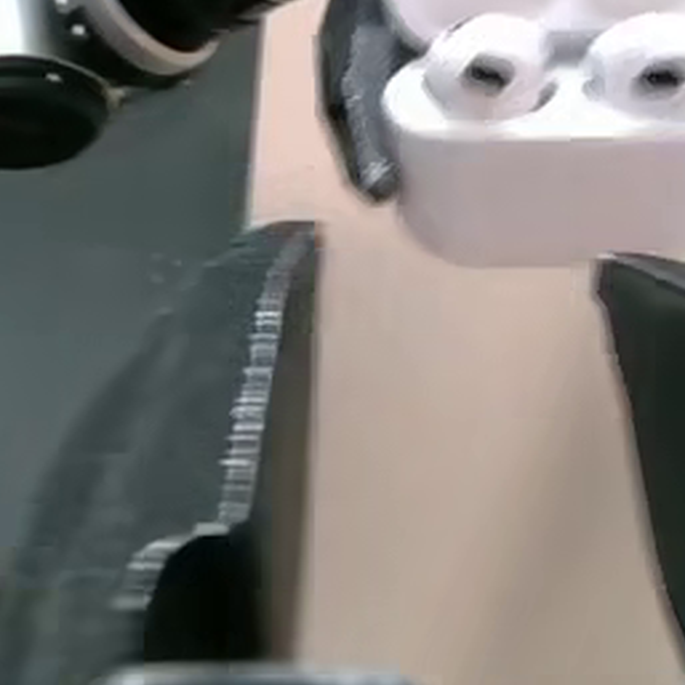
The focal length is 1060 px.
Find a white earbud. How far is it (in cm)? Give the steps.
Pixel: (486, 70)
Edge pixels: (425, 67), (547, 67)
Size in pixels = 547 - 425 = 122 px
Actual size ~ 1.6 cm
Depth = focal length * actual size / size in pixels = 1060 * 1.6 / 122 = 13.9 cm
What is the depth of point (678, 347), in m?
0.081
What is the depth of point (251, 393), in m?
0.066
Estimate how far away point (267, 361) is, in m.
0.069
